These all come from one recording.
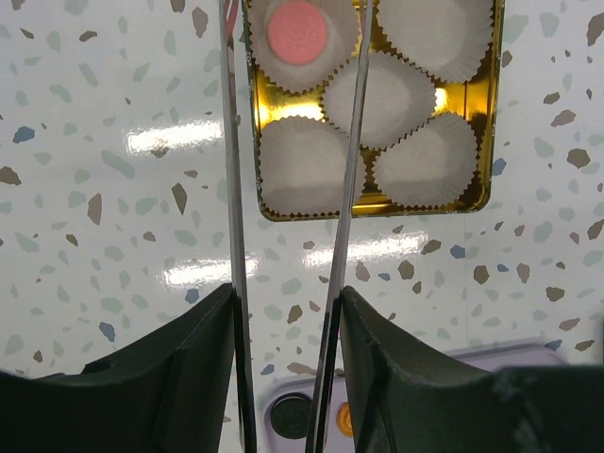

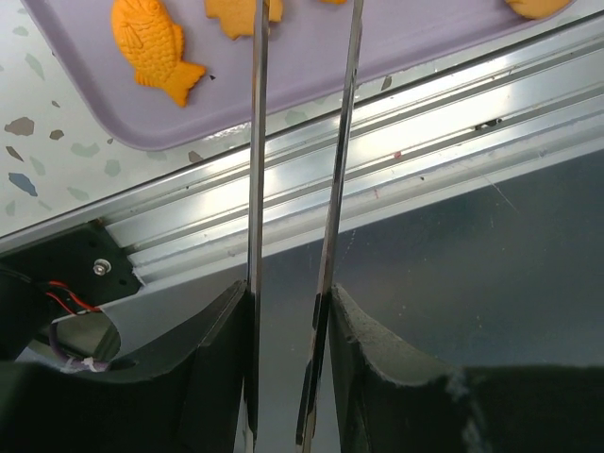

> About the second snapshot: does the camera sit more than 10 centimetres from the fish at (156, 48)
yes
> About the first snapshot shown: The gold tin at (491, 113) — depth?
25.9 centimetres from the camera.
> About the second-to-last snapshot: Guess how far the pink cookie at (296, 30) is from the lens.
27.1 centimetres from the camera.
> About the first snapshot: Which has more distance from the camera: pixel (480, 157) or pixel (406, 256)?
I think pixel (406, 256).
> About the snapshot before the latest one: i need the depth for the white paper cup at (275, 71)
26.8 centimetres, roughly.
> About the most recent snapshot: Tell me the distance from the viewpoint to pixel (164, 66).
Somewhere near 21.1 centimetres.
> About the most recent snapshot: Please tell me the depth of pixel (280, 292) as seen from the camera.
About 32.0 centimetres.
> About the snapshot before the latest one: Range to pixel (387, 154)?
I'd estimate 28.8 centimetres.
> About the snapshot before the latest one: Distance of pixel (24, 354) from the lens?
34.7 centimetres.
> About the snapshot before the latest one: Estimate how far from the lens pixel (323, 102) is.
It's roughly 27.6 centimetres from the lens.
